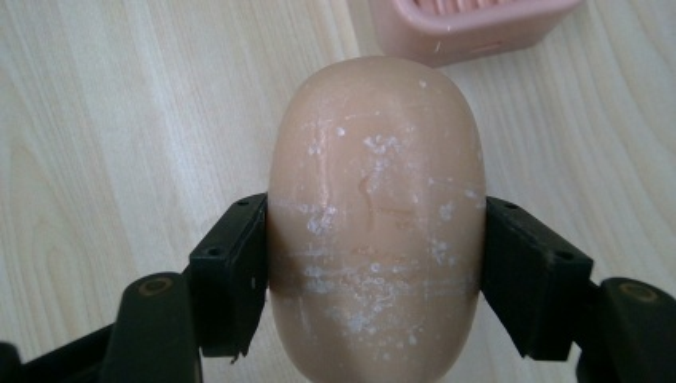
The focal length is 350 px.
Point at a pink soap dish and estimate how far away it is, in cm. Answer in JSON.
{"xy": [437, 32], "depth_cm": 13.0}
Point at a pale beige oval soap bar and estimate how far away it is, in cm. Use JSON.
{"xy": [377, 208], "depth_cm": 6.9}
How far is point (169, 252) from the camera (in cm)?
16.2
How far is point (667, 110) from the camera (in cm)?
16.4
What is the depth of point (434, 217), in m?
0.069
